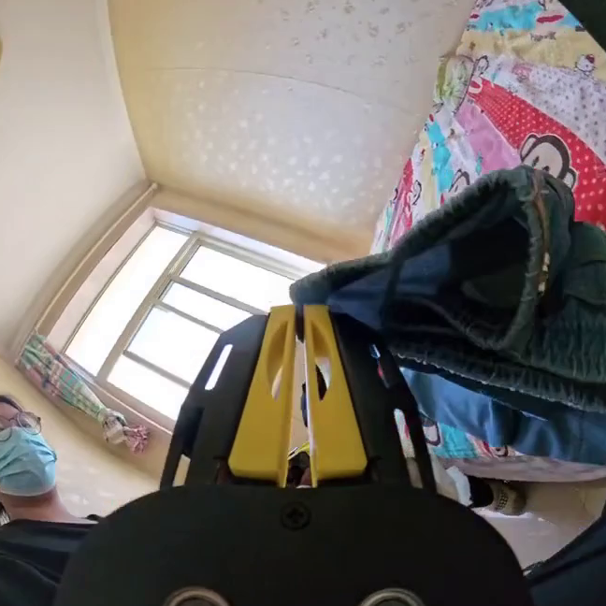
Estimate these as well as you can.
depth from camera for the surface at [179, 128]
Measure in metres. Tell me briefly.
The depth of the surface at [179, 128] is 1.82m.
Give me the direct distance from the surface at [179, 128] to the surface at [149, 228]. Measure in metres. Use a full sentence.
The surface at [179, 128] and the surface at [149, 228] sit about 1.16m from each other.
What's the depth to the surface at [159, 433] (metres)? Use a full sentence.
The range from the camera to the surface at [159, 433] is 1.53m.
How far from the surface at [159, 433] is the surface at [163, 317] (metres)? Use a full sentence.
A straight line from the surface at [163, 317] to the surface at [159, 433] would be 1.01m long.
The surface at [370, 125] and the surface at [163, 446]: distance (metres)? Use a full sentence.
The distance separating the surface at [370, 125] and the surface at [163, 446] is roughly 2.49m.
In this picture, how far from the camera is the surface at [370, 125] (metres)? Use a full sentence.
The distance between the lens and the surface at [370, 125] is 1.41m.
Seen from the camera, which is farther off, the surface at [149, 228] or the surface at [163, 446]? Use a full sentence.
Ranking the surface at [149, 228] and the surface at [163, 446] by depth, the farther comes out as the surface at [149, 228].
